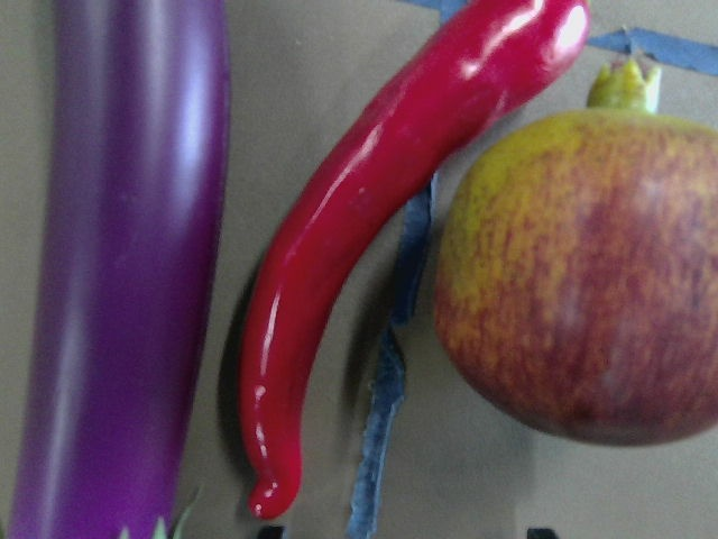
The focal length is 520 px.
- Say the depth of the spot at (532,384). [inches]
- about 4.1 inches
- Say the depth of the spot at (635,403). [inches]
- about 3.8 inches
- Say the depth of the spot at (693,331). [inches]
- about 3.6 inches
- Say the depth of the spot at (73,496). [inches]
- about 4.6 inches
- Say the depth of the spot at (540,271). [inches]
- about 3.8 inches
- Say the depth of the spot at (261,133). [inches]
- about 6.2 inches
